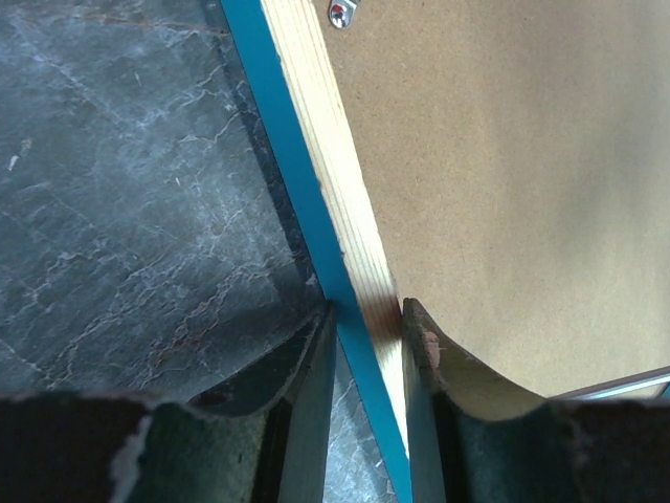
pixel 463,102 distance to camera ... 0.163 meters
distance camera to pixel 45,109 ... 0.104 meters
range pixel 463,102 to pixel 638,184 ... 0.161 meters
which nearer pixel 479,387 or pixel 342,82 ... pixel 479,387
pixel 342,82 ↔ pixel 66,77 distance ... 0.070 meters
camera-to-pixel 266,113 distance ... 0.127 meters
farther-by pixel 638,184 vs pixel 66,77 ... 0.148 meters
